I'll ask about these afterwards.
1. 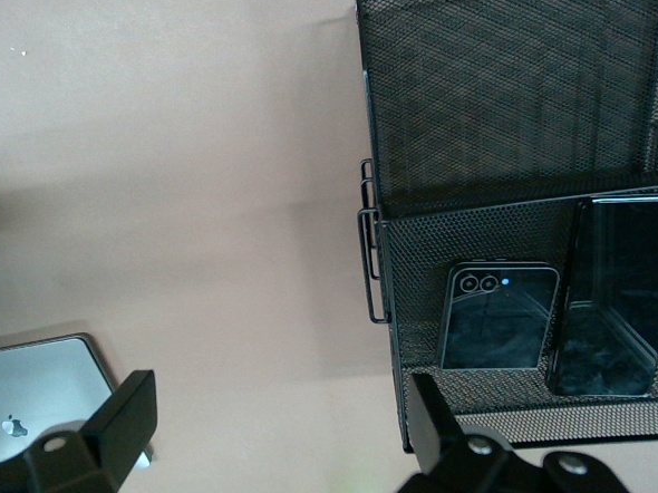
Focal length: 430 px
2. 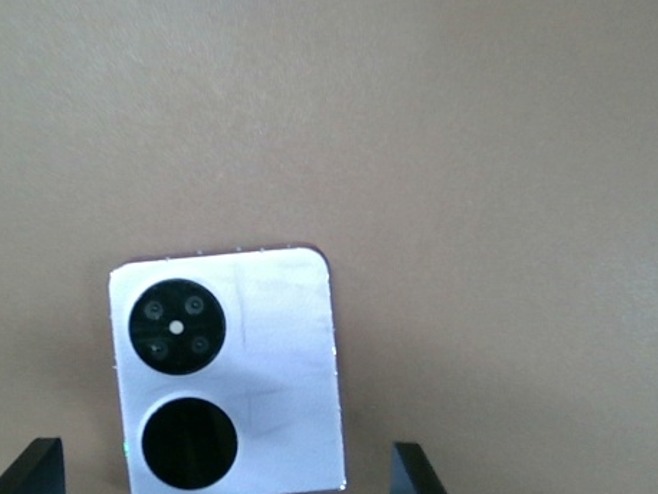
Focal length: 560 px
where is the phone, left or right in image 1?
right
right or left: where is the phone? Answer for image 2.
left
